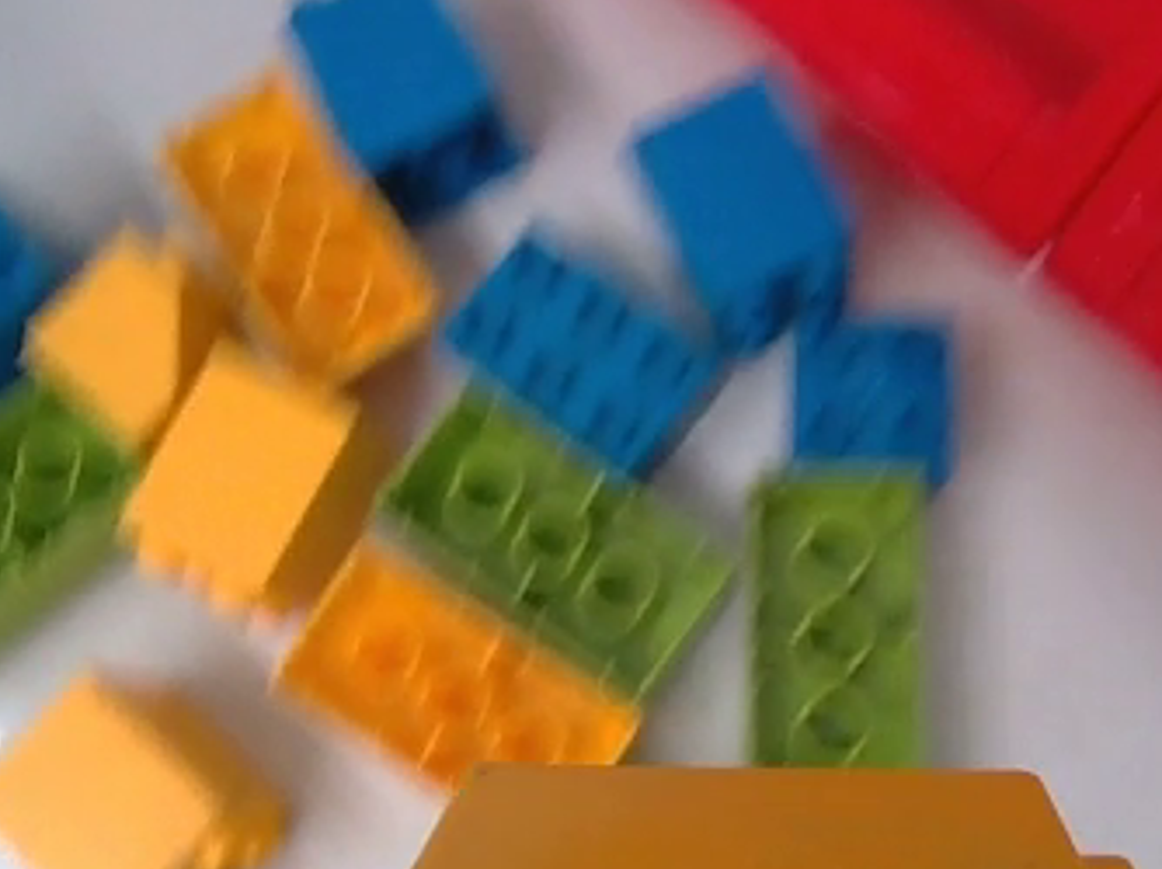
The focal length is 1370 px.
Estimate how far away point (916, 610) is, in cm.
27.3
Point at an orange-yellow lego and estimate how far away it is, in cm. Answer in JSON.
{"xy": [126, 801], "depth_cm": 24.3}
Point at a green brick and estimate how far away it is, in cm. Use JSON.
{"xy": [5, 523], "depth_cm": 26.3}
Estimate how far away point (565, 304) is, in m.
0.27
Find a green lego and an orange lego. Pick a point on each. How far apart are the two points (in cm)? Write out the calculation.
Green lego: pixel (582, 557), depth ≈ 25.8 cm
Orange lego: pixel (398, 658), depth ≈ 25.7 cm
Difference across the image ≈ 3.9 cm
Depth difference = 25.8 − 25.7 = 0.1 cm
Straight-line distance = √(difference across the image² + depth difference²) = √(3.9² + 0.1²) = 3.9 cm
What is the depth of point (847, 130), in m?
0.29
